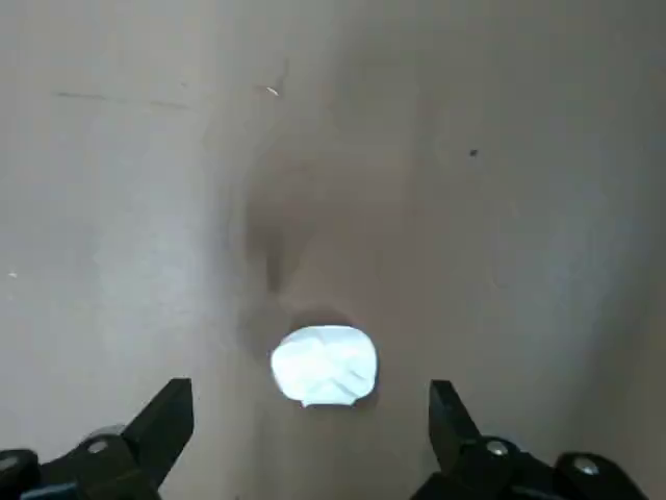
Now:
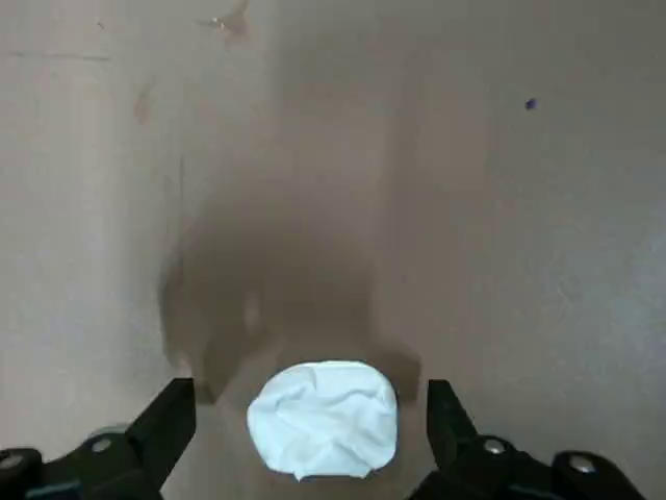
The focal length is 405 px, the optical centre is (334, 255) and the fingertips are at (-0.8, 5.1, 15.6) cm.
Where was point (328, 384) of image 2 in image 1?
[328, 341]
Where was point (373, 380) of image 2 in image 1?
[360, 339]
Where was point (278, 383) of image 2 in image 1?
[293, 338]
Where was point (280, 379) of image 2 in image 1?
[294, 336]
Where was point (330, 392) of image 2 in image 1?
[329, 345]
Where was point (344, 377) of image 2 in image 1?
[340, 336]
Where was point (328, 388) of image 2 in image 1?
[328, 343]
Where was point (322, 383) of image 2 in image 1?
[324, 340]
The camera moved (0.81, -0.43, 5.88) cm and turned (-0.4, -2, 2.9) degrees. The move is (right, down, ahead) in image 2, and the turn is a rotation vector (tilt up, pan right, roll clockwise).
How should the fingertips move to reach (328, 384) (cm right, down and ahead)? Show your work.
Match in image 1: (328, 341)
Lens distortion: small
With the camera's turn undone = (328, 341) rotated by (0.4, 2, -2.9) degrees = (346, 338)
Disparity in y = 338 - 384 = -46 px
Pixels from centre = 338 - 255 = 83 px
Depth = (focal length · move down - pixels from centre · move ahead) / disparity = (405 · (-0.43) - 83 · 5.88) / (-46) = (-174.15 - 488.04) / (-46) = -662.19 / (-46) = 14.4 cm
Right of the camera = (x - centre x) · depth / focal length = (328 - 334) · 14.4 / 405 = -0.2 cm
Down from the camera = (y - centre y) · depth / focal length = (384 - 255) · 14.4 / 405 = 4.6 cm
Offset = (right, down, depth) - fingertips = (-0.2, 4.6, 14.4) - (-0.8, 5.1, 15.6) = (0.6, -0.5, -1.2) cm
Would closing now pinch that exact spot? yes
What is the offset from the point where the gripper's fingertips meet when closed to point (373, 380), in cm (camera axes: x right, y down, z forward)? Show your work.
Match in image 1: (360, 339)
Lens distortion: small
With the camera's turn undone = (360, 339) rotated by (0.4, 2, -2.9) degrees = (378, 335)
Disparity in y = 335 - 380 = -45 px
Pixels from centre = 335 - 255 = 80 px
Depth = (focal length · move down - pixels from centre · move ahead) / disparity = (405 · (-0.43) - 80 · 5.88) / (-45) = (-174.15 - 470.4) / (-45) = -644.55 / (-45) = 14.3 cm
Right of the camera = (x - centre x) · depth / focal length = (373 - 334) · 14.3 / 405 = 1.4 cm
Down from the camera = (y - centre y) · depth / focal length = (380 - 255) · 14.3 / 405 = 4.4 cm
Offset = (right, down, depth) - fingertips = (1.4, 4.4, 14.3) - (-0.8, 5.1, 15.6) = (2.2, -0.7, -1.3) cm
Would closing now pinch that exact spot? maybe
